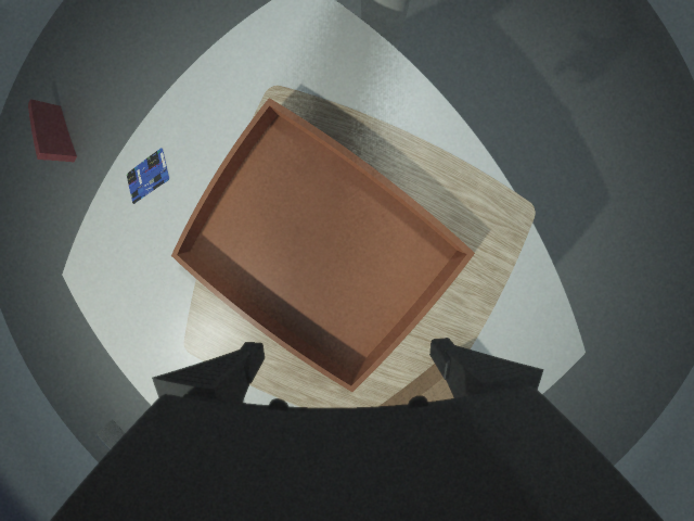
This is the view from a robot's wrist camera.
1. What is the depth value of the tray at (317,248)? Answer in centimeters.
About 31.8 centimeters
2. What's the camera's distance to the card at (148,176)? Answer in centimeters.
About 31.0 centimeters
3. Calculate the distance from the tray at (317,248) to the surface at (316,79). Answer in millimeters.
About 213 millimeters
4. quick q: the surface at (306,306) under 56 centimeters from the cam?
Yes
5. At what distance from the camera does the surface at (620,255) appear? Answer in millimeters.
About 1067 millimeters
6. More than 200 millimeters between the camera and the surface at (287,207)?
Yes
